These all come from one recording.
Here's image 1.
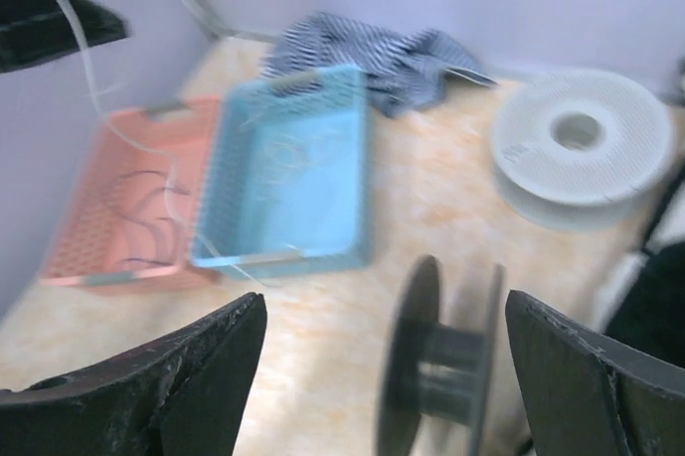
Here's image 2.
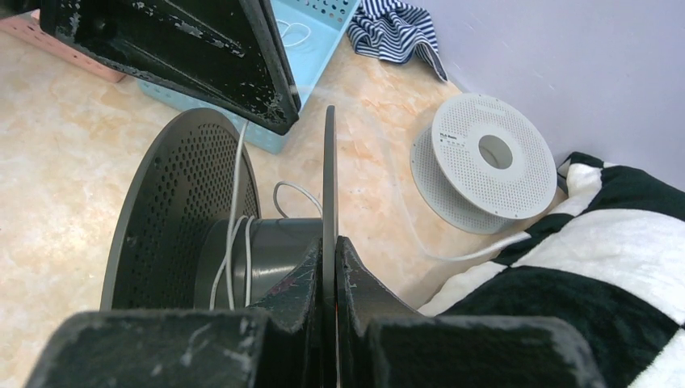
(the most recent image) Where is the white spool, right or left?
Right
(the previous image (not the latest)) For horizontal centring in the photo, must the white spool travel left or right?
Left
